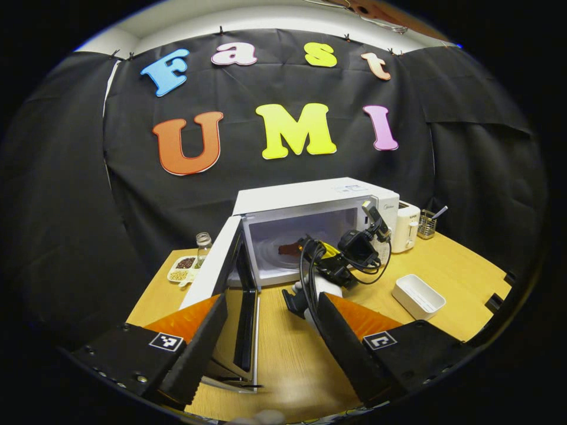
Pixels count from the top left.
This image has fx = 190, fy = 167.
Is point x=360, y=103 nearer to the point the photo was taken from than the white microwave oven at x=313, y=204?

no

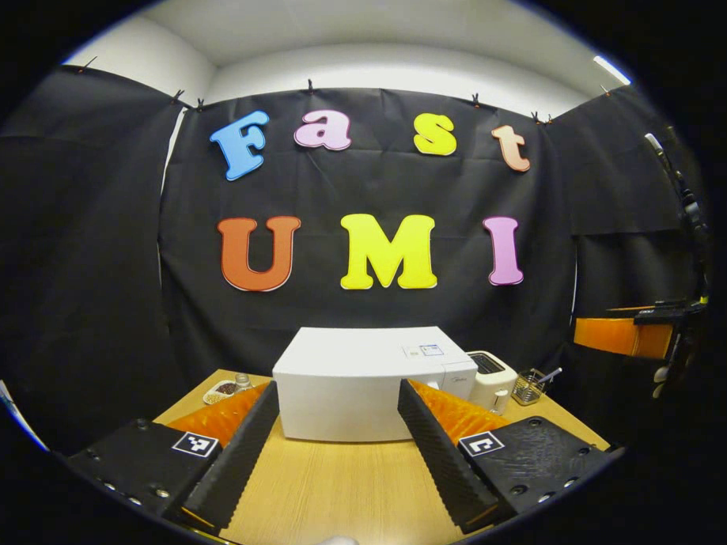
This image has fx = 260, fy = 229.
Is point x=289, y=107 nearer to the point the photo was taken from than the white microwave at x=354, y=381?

no

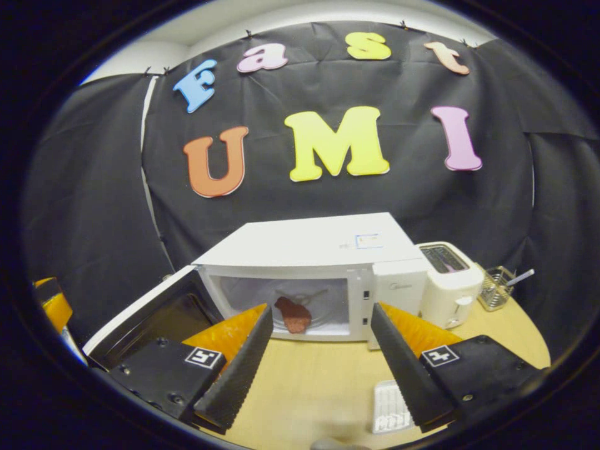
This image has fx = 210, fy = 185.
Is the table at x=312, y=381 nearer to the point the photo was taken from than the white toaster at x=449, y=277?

yes

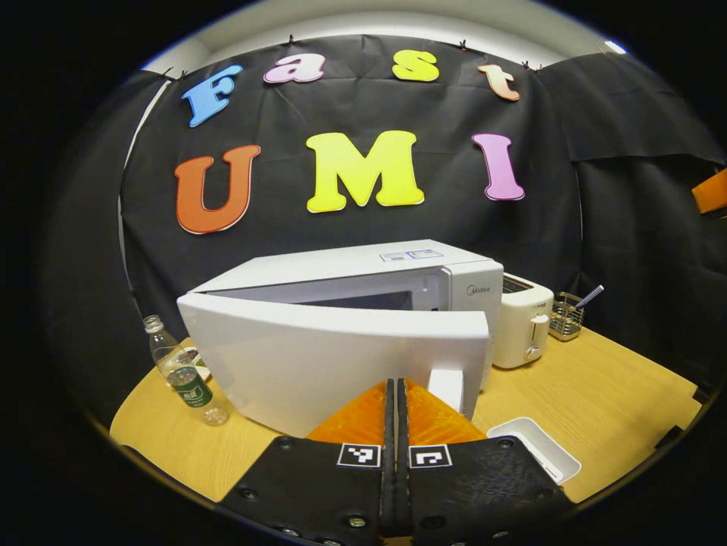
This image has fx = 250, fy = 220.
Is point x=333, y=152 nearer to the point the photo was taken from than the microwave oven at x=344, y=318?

no

